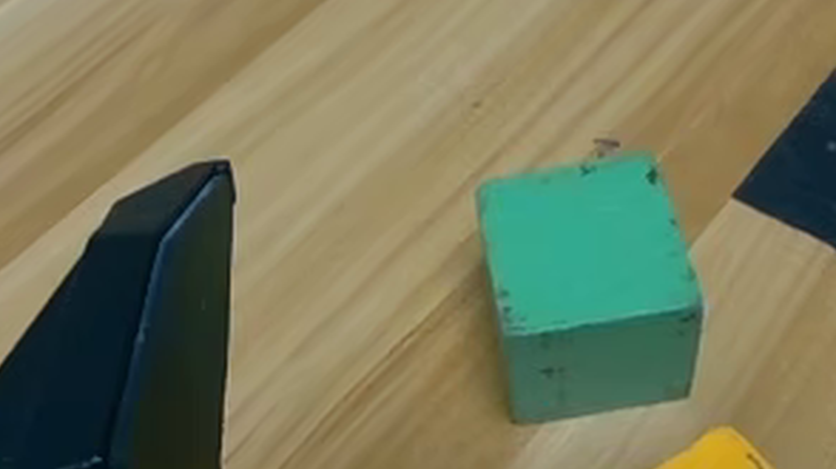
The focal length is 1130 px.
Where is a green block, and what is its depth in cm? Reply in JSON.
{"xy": [598, 299], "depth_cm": 22.5}
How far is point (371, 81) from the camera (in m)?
0.319
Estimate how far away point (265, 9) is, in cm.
34.2
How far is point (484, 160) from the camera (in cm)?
29.7
